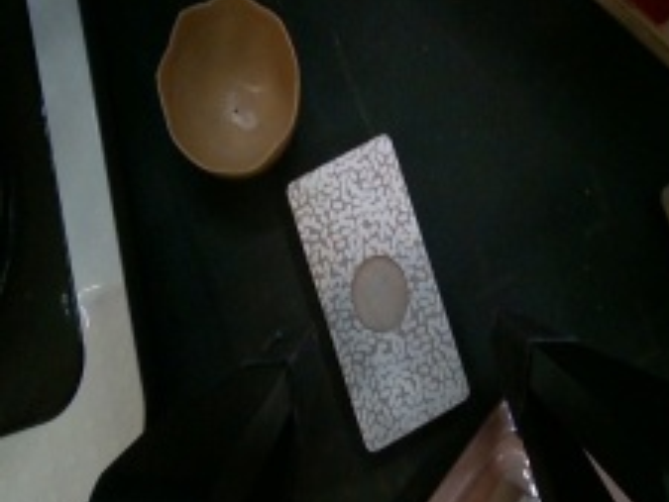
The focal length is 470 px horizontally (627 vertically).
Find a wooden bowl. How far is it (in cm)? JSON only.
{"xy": [230, 72], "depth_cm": 15.7}
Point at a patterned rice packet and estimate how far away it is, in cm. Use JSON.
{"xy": [379, 295], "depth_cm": 14.7}
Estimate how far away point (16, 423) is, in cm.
12.9
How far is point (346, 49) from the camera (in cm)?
17.2
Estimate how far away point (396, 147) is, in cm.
17.1
